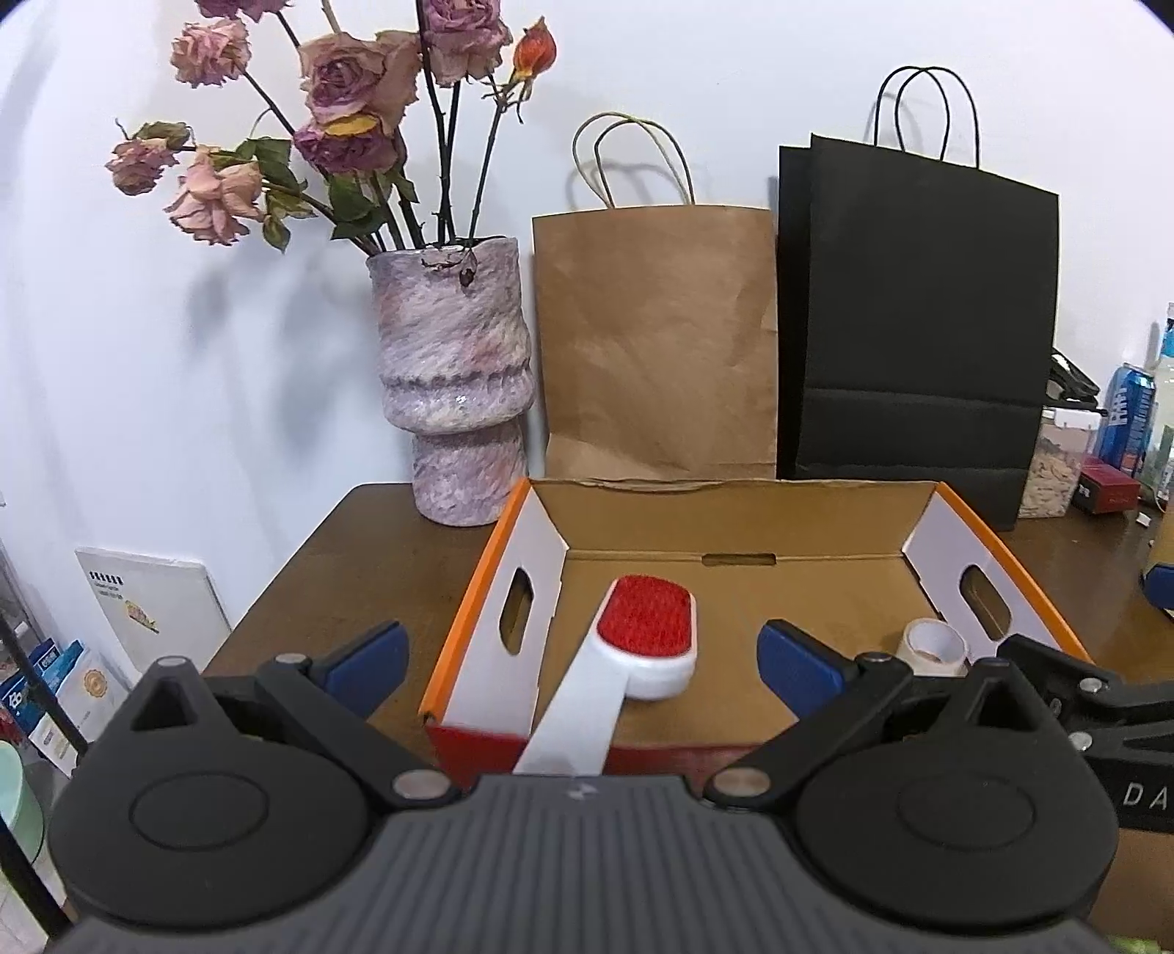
If the black paper bag located at x=915, y=266 stays put, which way does the pink stone vase go to reach it, right or left?
Right.
if the fingers only open to 20 cm, is the pink stone vase narrow enough for them? True or false?
True.
Against the cardboard box located at x=850, y=561, is the pink stone vase positioned right or left in this shot?
Left.
